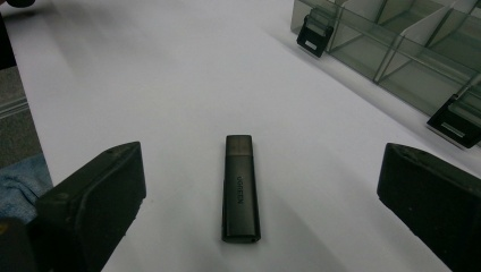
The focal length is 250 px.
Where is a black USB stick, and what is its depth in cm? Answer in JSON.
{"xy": [241, 227], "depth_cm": 11.7}
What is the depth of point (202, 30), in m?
0.241
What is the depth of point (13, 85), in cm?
93.0
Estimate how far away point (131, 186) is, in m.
0.078
